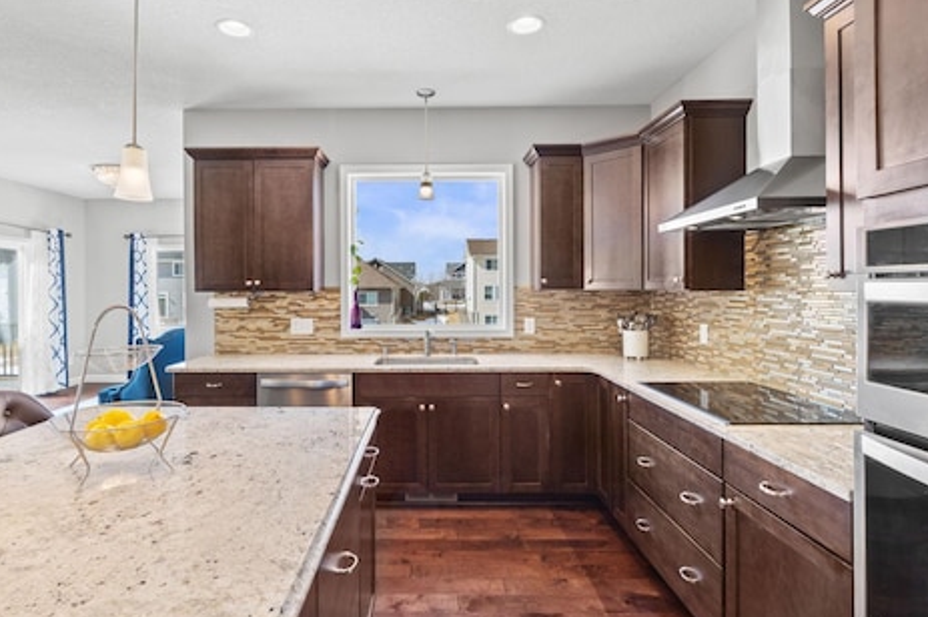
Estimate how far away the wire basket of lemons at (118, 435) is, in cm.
136.2
